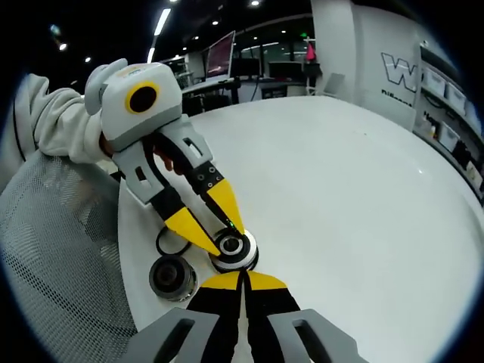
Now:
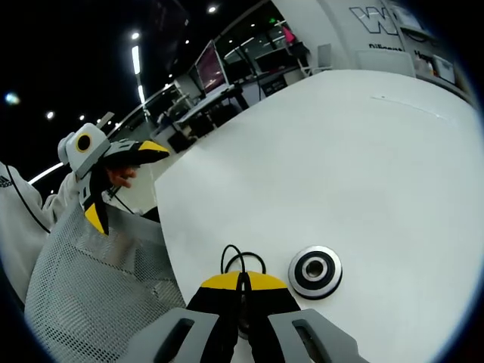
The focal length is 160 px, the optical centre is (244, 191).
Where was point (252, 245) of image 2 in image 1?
hidden
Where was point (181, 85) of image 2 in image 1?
[190, 61]
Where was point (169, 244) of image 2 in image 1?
[122, 203]
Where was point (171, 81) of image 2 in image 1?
[183, 54]
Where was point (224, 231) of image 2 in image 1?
hidden
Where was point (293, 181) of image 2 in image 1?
[246, 178]
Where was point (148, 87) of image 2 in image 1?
[159, 52]
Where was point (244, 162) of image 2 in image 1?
[211, 150]
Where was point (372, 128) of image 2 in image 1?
[341, 158]
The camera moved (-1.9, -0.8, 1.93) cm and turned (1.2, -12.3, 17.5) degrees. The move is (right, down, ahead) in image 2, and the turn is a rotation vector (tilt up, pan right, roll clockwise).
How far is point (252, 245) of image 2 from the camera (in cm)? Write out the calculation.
In image 1: hidden, so can't triangulate
Estimated depth ≈ 16.3 cm
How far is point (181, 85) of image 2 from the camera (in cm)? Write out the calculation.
In image 1: (190, 61)
Lens distortion: too large to triangulate
Estimated depth ≈ 406.8 cm
